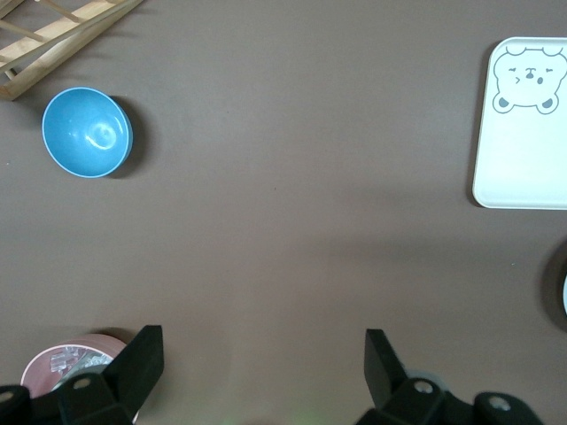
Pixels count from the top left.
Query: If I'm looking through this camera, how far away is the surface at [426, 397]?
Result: 10.0 centimeters
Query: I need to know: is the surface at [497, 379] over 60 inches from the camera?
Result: No
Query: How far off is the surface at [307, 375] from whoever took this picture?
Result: 64.8 centimeters
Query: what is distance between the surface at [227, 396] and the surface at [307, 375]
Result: 16.2 centimeters
